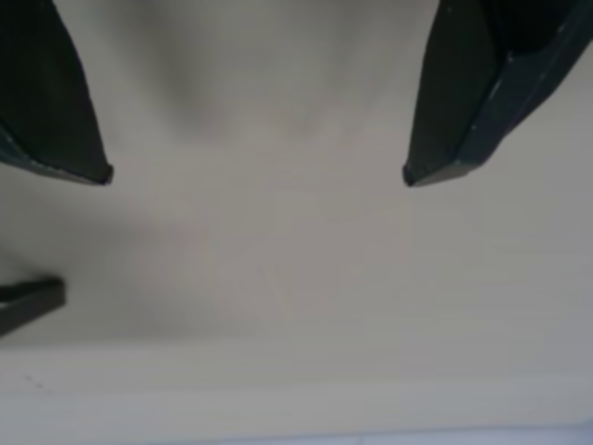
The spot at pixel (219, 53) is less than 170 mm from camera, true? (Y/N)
Y
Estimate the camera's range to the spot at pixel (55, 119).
80 mm
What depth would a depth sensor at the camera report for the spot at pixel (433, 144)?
83 mm
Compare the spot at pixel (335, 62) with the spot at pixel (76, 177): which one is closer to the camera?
the spot at pixel (76, 177)
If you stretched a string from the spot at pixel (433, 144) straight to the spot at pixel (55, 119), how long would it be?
70 mm
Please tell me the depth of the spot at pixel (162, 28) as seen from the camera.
114 mm
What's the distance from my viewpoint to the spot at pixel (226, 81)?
130 mm
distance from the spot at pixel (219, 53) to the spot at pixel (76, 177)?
56 mm
